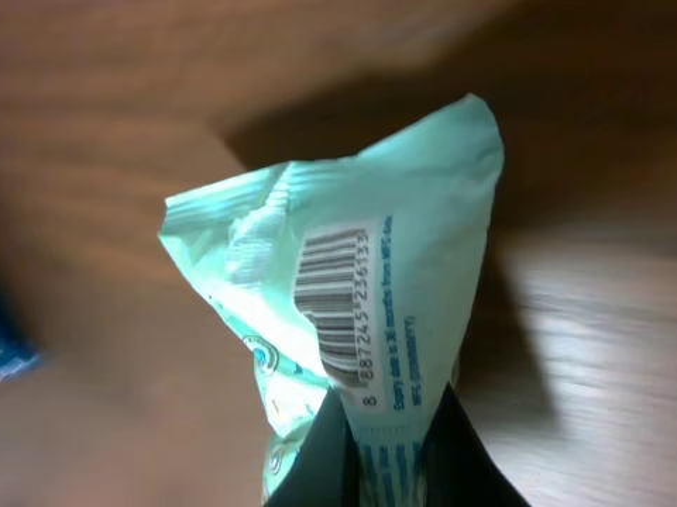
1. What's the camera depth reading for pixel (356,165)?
98 mm
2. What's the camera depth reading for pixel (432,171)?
90 mm
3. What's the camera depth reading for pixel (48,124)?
158 mm
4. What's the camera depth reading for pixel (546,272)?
100 mm
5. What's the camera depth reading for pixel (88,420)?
244 mm
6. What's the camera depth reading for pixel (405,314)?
75 mm
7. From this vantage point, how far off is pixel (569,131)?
86 mm
